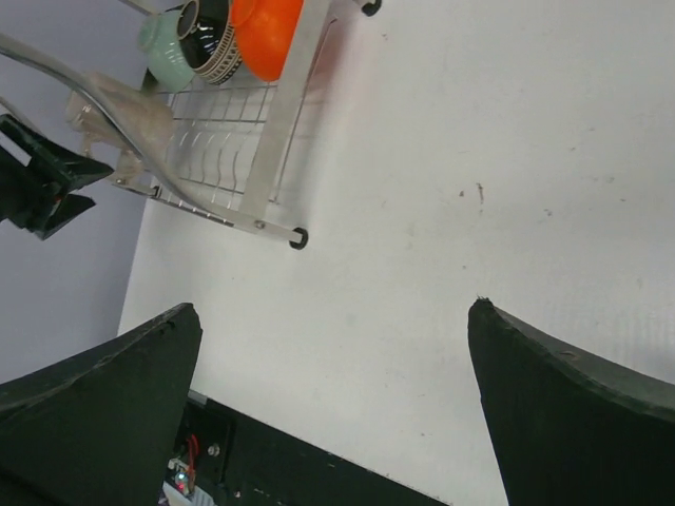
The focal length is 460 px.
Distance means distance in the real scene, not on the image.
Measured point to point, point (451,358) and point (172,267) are 46.2 cm apart.
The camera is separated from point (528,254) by 32.0 cm.
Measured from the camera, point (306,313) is 45.8 cm away.
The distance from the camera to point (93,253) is 76.9 cm.
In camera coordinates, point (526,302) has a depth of 31.4 cm.
